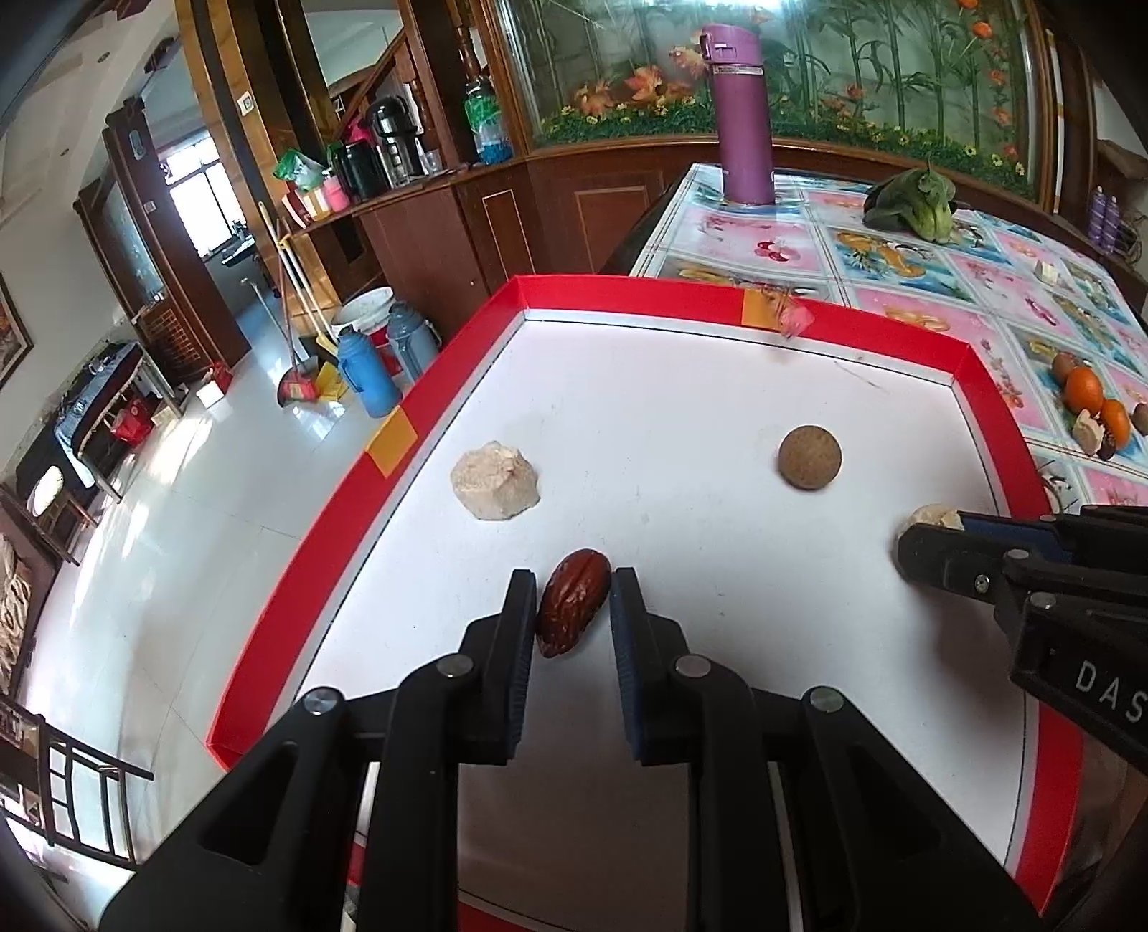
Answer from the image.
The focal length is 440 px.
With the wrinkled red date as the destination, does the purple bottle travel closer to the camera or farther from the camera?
closer
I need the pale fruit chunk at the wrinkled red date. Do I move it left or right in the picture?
left
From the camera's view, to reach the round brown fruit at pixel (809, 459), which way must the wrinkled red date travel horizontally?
right
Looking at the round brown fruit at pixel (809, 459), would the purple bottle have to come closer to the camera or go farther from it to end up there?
closer
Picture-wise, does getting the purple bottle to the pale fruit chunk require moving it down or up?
down
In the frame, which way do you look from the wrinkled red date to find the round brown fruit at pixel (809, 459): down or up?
up
